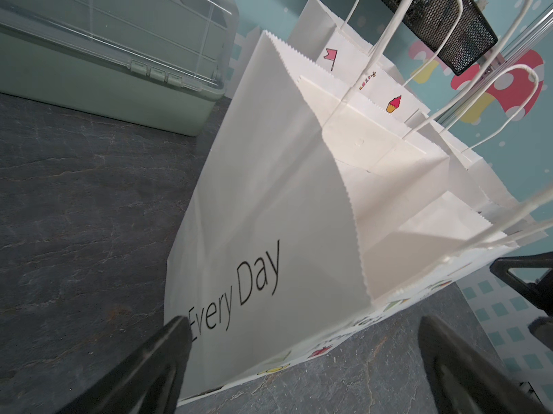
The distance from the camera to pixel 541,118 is 54.9 cm.
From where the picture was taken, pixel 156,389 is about 8.4 cm away.
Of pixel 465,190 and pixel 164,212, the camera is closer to pixel 465,190.
